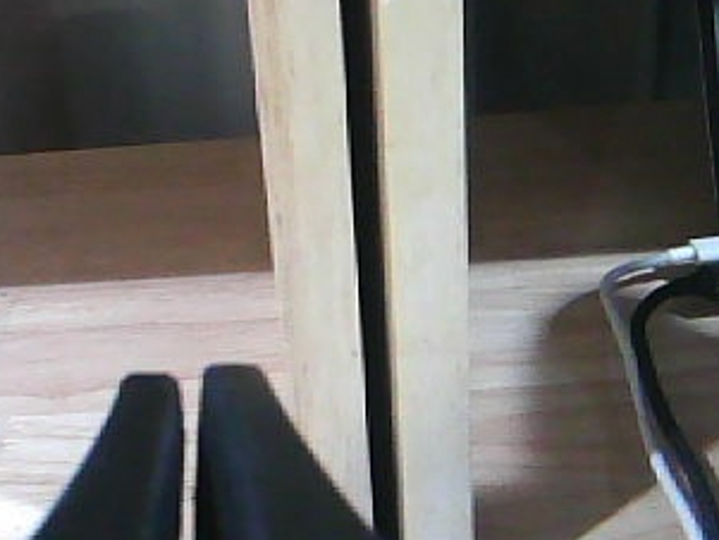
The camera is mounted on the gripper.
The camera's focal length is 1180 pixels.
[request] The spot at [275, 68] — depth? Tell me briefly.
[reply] Roughly 23.2 centimetres from the viewpoint.
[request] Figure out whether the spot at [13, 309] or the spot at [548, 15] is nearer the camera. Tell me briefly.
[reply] The spot at [13, 309] sits closer.
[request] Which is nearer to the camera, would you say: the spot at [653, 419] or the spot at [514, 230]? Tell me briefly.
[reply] Going with the spot at [653, 419].
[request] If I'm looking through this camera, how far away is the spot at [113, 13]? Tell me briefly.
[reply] Close to 62.7 centimetres.
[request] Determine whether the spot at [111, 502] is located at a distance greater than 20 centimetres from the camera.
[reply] No
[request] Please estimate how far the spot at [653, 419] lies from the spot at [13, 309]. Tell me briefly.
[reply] Somewhere around 23.1 centimetres.
